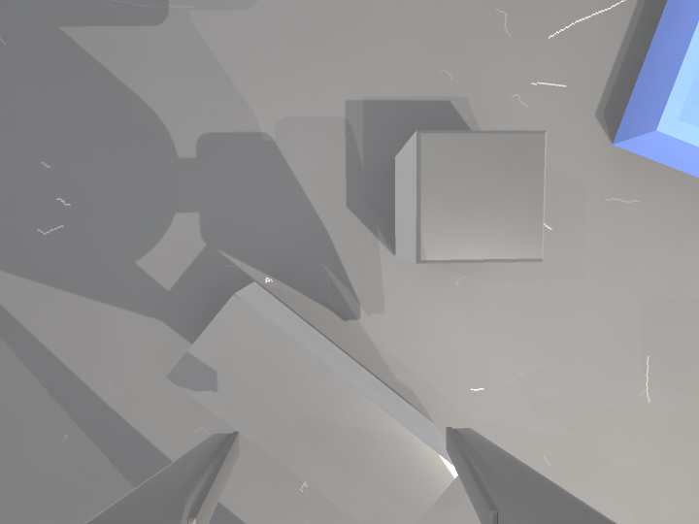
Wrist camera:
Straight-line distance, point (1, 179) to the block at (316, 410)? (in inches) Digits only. 6
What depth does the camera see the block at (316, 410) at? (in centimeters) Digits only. 12
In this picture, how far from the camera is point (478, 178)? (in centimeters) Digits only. 11
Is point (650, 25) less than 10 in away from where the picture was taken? yes
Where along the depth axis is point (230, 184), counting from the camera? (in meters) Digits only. 0.14
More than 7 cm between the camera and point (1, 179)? yes
